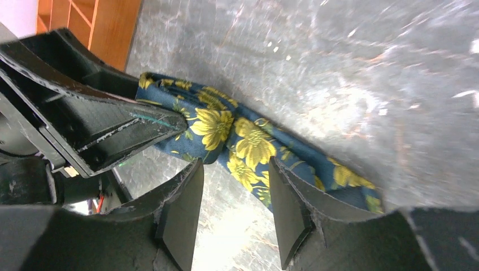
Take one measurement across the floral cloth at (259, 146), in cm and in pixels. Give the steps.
Actual size ≈ 5.6 cm
Edge pixels: (240, 182), (272, 124)
Apparent size = √((272 − 240)² + (182 − 124)²) = 66 px
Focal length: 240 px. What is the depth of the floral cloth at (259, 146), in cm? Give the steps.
Depth = focal length × actual size ÷ apparent size = 240 × 5.6 ÷ 66 = 20.4 cm
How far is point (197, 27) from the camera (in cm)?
24.4
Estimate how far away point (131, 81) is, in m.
0.214
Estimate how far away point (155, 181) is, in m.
0.317
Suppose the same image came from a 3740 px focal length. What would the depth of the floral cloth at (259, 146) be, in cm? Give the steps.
Depth = focal length × actual size ÷ apparent size = 3740 × 5.6 ÷ 66 = 317.3 cm
